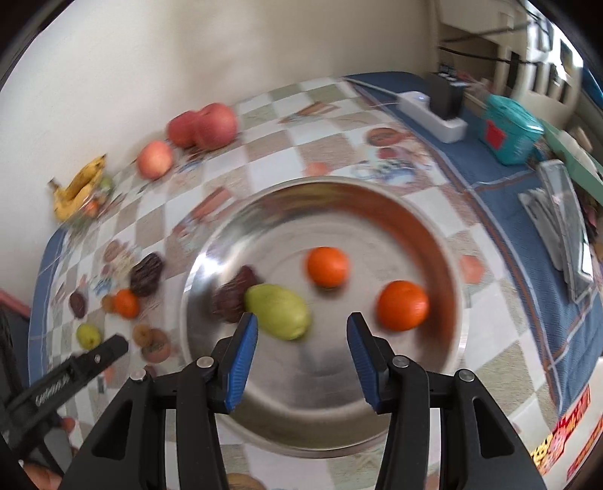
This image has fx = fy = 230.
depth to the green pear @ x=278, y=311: 16.3 cm.
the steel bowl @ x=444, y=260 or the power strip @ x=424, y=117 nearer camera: The steel bowl.
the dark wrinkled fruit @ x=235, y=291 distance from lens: 18.3 cm.
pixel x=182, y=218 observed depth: 27.3 cm.
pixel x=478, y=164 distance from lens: 22.0 cm.
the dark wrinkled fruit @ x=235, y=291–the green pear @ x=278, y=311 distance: 4.4 cm.
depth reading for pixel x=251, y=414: 14.8 cm.
